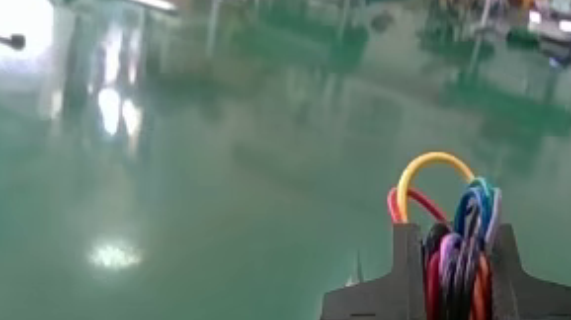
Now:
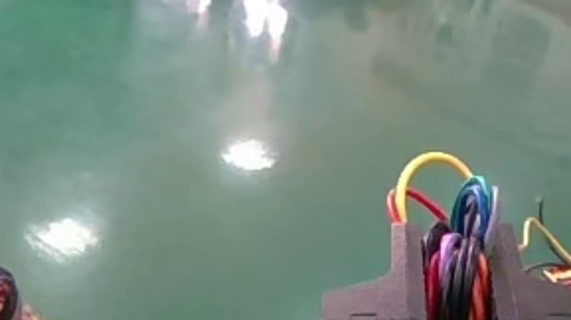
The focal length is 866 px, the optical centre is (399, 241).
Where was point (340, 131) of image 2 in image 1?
[206, 221]
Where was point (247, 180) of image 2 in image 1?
[118, 274]
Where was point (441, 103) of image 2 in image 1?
[301, 186]
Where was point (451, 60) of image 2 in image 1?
[307, 143]
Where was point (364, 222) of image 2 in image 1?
[240, 297]
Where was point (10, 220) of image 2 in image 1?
out of view
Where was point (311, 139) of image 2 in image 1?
[177, 229]
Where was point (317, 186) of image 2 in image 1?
[188, 276]
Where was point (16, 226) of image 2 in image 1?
out of view
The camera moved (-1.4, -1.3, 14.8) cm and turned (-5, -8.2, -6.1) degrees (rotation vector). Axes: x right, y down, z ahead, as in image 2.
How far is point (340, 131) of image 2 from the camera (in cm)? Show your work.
In image 1: (206, 221)
Lens distortion: small
Without the rotation = (206, 221) rotated by (5, 8.2, 6.1) degrees = (339, 133)
Shift in y = 133 − 131 = 2 px, too small to triangulate
Estimated depth ≈ 300.6 cm
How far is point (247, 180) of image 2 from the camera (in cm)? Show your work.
In image 1: (118, 274)
Lens distortion: small
Without the rotation = (118, 274) rotated by (5, 8.2, 6.1) degrees = (251, 176)
Shift in x = 251 − 247 = 4 px, too small to triangulate
Estimated depth ≈ 258.9 cm
